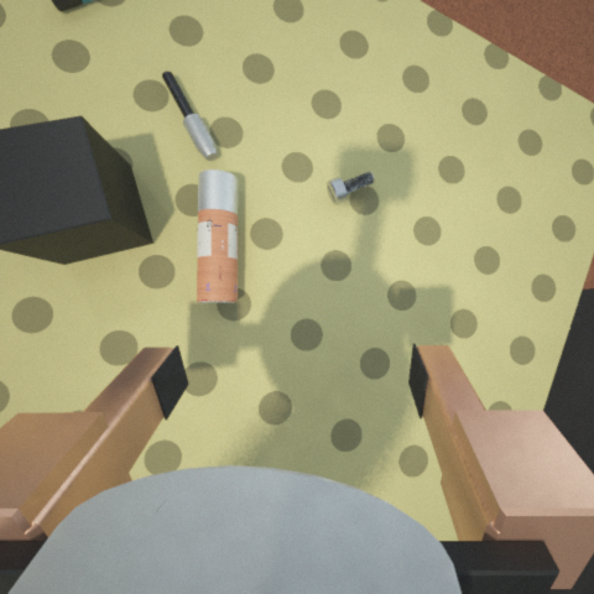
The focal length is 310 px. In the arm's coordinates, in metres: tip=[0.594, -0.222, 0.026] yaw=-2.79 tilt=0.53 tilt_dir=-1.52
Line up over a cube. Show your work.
Cube: pixel (53, 191)
Where the gripper would land: (291, 349)
Error right in the picture ~ -0.099 m
Error up in the picture ~ 0.073 m
Picture right, in the arm's axes = (cos(yaw), sin(yaw)) = (cos(-2.79), sin(-2.79)) = (-0.939, -0.344)
Picture up, in the arm's axes = (-sin(yaw), cos(yaw)) = (0.344, -0.939)
Move = error right * picture right + error up * picture up = -0.099 * (-0.939, -0.344) + 0.073 * (0.344, -0.939) = (0.118, -0.034) m
Target = tip + move = (0.594, -0.222) + (0.118, -0.034) = (0.712, -0.256) m
Distance to move = sqrt(0.118**2 + (-0.034)**2) = 0.123 m
Lined up before the move (within 0.02 m)? 0.123 >= 0.02, so no
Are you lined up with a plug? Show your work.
Plug: pixel (192, 120)
Where the gripper would land: (291, 349)
Error right in the picture ~ -0.055 m
Error up in the picture ~ 0.129 m
Picture right, in the arm's axes = (cos(yaw), sin(yaw)) = (cos(-2.79), sin(-2.79)) = (-0.939, -0.344)
Picture up, in the arm's axes = (-sin(yaw), cos(yaw)) = (0.344, -0.939)
Move = error right * picture right + error up * picture up = -0.055 * (-0.939, -0.344) + 0.129 * (0.344, -0.939) = (0.096, -0.102) m
Target = tip + move = (0.594, -0.222) + (0.096, -0.102) = (0.690, -0.324) m
Distance to move = sqrt(0.096**2 + (-0.102)**2) = 0.140 m
Lined up (within 0.02 m)? 0.140 >= 0.02, so no
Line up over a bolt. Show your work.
Bolt: pixel (343, 188)
Where the gripper would land: (291, 349)
Error right in the picture ~ 0.030 m
Error up in the picture ~ 0.093 m
Picture right, in the arm's axes = (cos(yaw), sin(yaw)) = (cos(-2.79), sin(-2.79)) = (-0.939, -0.344)
Picture up, in the arm's axes = (-sin(yaw), cos(yaw)) = (0.344, -0.939)
Move = error right * picture right + error up * picture up = 0.030 * (-0.939, -0.344) + 0.093 * (0.344, -0.939) = (0.004, -0.098) m
Target = tip + move = (0.594, -0.222) + (0.004, -0.098) = (0.598, -0.320) m
Distance to move = sqrt(0.004**2 + (-0.098)**2) = 0.098 m
Lined up before the move (within 0.02 m)? 0.098 >= 0.02, so no
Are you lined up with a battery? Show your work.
Battery: pixel (217, 238)
Where the gripper would land: (291, 349)
Error right in the picture ~ -0.040 m
Error up in the picture ~ 0.060 m
Picture right, in the arm's axes = (cos(yaw), sin(yaw)) = (cos(-2.79), sin(-2.79)) = (-0.939, -0.344)
Picture up, in the arm's axes = (-sin(yaw), cos(yaw)) = (0.344, -0.939)
Move = error right * picture right + error up * picture up = -0.040 * (-0.939, -0.344) + 0.060 * (0.344, -0.939) = (0.058, -0.043) m
Target = tip + move = (0.594, -0.222) + (0.058, -0.043) = (0.652, -0.265) m
Distance to move = sqrt(0.058**2 + (-0.043)**2) = 0.072 m
Lined up (within 0.02 m)? 0.072 >= 0.02, so no
